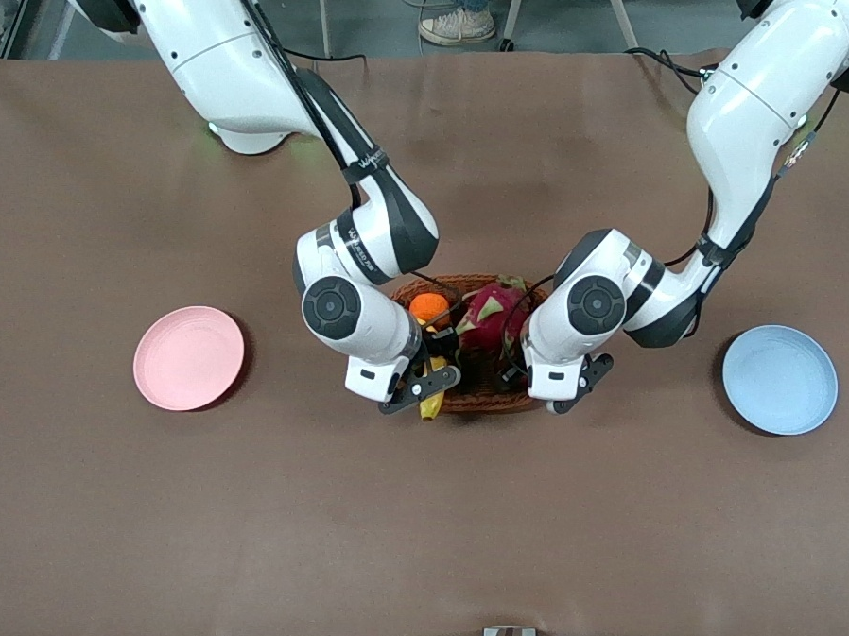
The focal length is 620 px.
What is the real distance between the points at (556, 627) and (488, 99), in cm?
103.0
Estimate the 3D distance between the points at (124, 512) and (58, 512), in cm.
11.3
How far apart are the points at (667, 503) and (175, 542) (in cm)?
81.3
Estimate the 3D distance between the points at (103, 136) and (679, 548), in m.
1.40
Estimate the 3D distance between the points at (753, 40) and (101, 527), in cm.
118.5
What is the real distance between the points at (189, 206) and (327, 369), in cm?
46.6
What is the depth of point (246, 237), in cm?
123.0
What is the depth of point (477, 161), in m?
1.27
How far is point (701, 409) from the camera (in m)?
1.09
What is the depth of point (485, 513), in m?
1.03
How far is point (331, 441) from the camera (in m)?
1.08
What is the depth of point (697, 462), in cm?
105.7
